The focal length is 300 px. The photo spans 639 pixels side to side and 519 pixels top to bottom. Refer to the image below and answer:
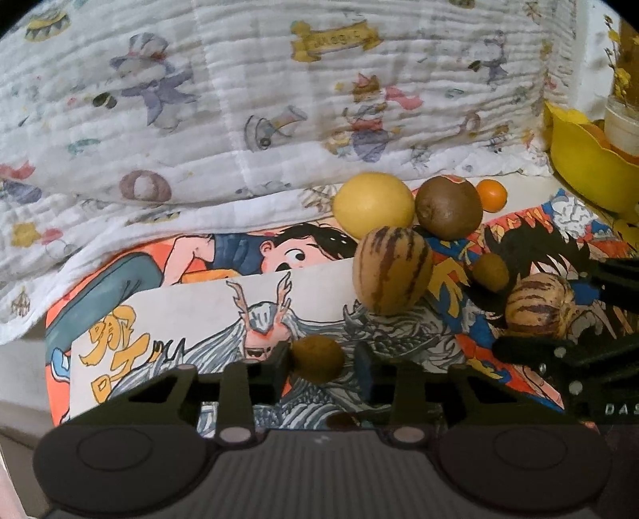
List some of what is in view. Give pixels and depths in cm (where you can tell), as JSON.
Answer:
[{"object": "yellow lemon", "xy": [374, 203], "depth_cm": 20.3}, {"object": "cartoon mat", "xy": [180, 339], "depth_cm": 16.5}, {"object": "white printed blanket", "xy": [240, 100], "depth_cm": 16.6}, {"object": "small brown fruit", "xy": [318, 358], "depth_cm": 14.1}, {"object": "large brown kiwi", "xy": [449, 209], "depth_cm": 21.0}, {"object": "yellow bowl", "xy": [587, 175]}]

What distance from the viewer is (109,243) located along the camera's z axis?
0.18m

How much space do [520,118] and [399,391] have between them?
0.40 m

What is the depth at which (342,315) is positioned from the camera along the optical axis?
18.8cm

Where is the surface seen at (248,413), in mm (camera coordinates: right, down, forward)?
(-19, 35, 69)

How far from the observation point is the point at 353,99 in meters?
0.20

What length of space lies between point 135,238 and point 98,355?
0.09 meters

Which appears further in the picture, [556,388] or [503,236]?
[503,236]

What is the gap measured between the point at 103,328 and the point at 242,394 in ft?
0.49

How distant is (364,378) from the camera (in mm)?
109

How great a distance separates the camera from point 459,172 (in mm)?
295

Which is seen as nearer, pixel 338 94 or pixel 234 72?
pixel 234 72

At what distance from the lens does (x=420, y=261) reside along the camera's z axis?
156 mm

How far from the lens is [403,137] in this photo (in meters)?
0.24

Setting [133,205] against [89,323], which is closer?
[89,323]

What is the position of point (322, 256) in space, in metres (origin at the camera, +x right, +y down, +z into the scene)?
(0.000, -0.016, 0.222)

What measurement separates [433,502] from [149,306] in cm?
19.4

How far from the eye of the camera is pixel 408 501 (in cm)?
3.9
